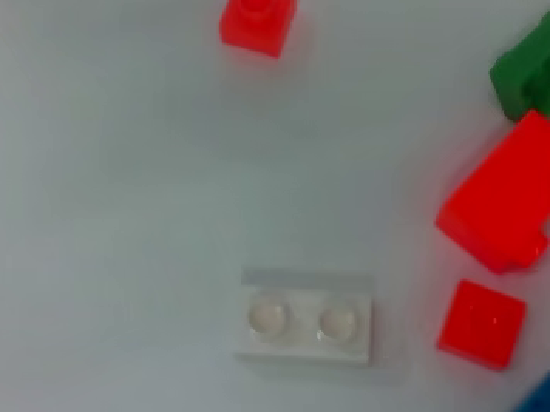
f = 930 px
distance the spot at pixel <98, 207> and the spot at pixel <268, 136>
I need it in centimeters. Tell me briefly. Close to 4.5 centimetres.
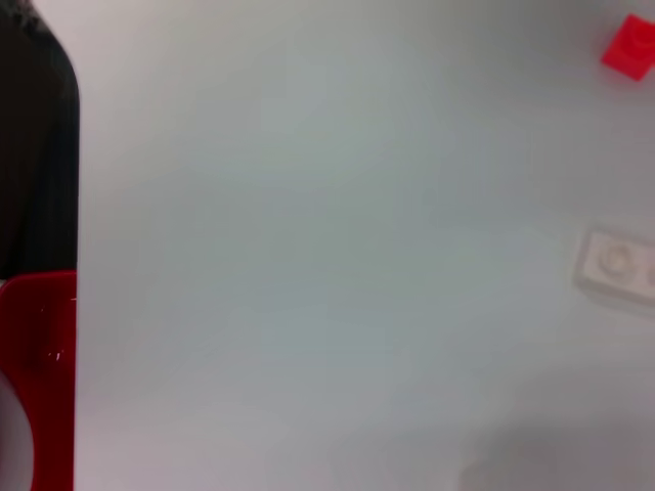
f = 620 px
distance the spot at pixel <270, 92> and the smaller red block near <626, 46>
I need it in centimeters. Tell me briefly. Close to 12.3 centimetres.
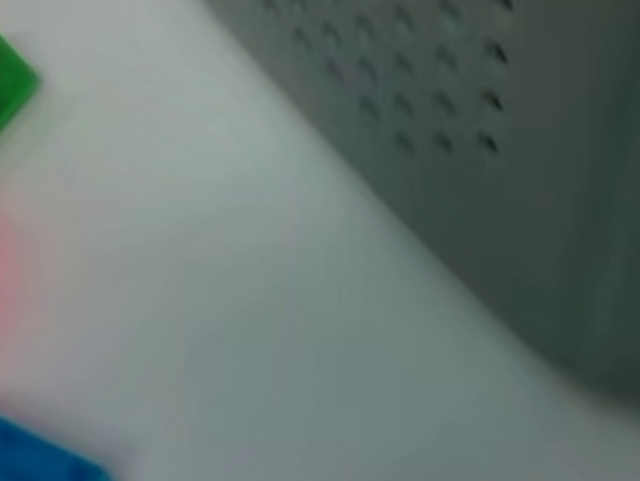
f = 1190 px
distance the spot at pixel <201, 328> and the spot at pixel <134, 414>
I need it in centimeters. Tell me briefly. Close to 2.2 centimetres.
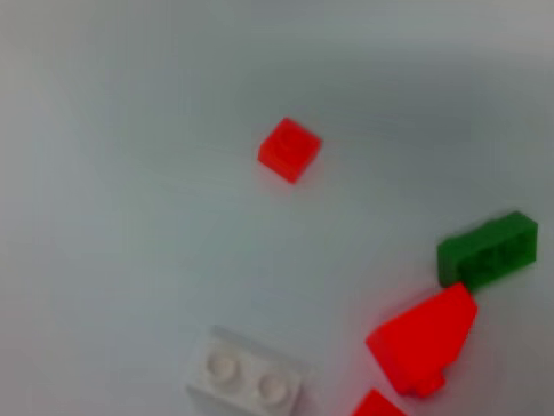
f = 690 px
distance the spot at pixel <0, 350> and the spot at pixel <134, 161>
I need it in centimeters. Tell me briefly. Close to 7.3 centimetres.
